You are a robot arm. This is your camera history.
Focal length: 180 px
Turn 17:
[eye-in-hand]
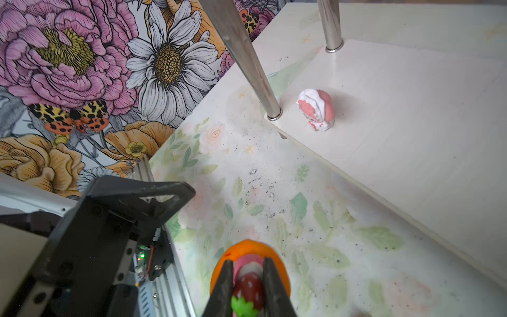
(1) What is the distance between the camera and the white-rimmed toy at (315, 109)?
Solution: approximately 23.1 centimeters
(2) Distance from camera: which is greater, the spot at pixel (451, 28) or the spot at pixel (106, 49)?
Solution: the spot at pixel (106, 49)
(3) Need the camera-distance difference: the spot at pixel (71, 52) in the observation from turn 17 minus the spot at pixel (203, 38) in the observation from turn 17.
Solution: approximately -13.2 centimeters
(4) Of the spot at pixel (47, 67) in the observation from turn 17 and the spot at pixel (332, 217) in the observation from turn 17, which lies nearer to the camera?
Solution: the spot at pixel (332, 217) in the observation from turn 17
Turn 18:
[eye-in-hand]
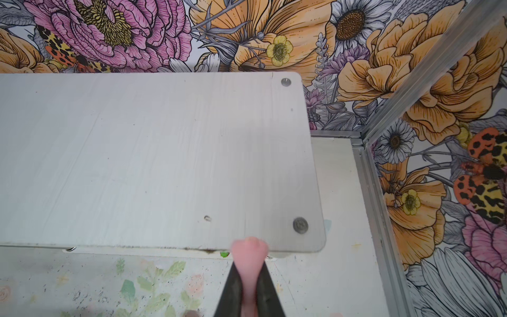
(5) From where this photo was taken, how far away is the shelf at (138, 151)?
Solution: approximately 18.2 centimeters
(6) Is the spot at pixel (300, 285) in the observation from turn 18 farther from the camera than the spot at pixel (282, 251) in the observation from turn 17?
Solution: yes
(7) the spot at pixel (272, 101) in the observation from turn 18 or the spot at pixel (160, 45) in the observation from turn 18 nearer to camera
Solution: the spot at pixel (272, 101) in the observation from turn 18
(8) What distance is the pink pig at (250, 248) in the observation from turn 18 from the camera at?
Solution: approximately 8.9 centimeters
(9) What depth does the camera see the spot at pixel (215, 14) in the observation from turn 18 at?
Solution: approximately 35.6 centimeters
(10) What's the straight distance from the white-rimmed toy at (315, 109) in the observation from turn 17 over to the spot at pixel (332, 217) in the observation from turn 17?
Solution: approximately 15.6 centimeters
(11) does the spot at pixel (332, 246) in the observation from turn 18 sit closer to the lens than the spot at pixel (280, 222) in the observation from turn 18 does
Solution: no
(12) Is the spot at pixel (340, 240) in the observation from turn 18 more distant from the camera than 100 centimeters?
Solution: no
